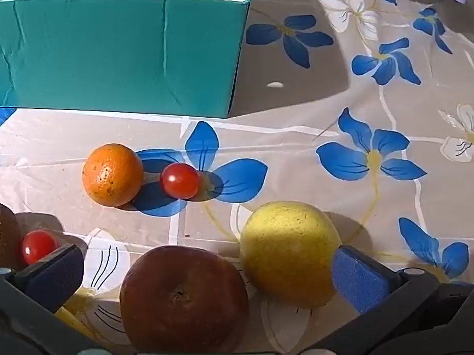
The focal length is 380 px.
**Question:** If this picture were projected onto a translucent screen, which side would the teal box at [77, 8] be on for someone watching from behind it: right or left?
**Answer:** right

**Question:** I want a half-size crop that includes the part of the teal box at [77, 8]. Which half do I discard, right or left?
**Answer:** right

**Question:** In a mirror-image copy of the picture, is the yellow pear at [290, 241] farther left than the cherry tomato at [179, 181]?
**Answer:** yes

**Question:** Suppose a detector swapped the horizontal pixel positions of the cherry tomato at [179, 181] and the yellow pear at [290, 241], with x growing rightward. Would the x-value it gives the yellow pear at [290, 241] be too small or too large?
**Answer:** too small

